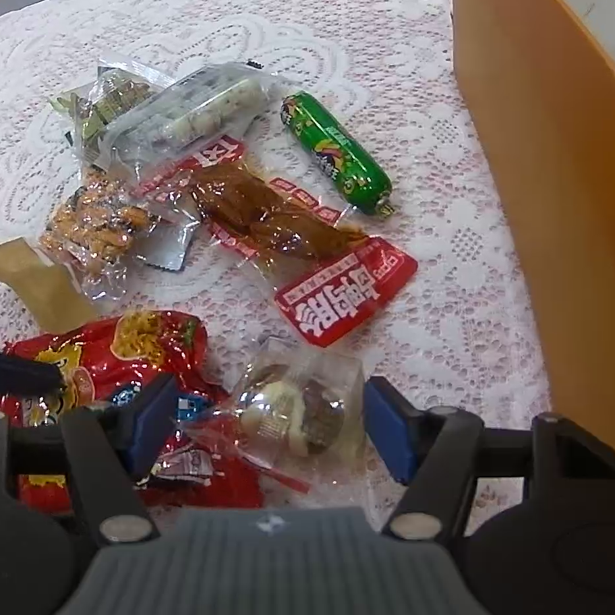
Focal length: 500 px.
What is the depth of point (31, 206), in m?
0.29
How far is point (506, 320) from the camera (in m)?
0.19
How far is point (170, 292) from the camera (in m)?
0.23
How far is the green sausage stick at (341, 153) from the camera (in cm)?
23.9
